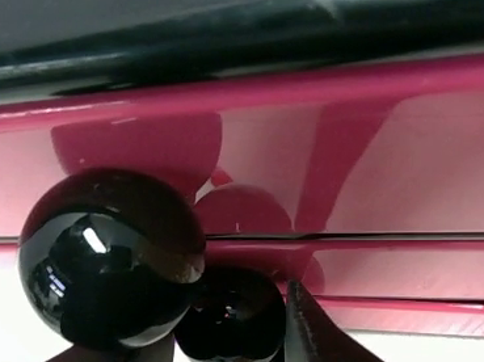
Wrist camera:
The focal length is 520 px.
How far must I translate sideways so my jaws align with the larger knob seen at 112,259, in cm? 1.7 cm left
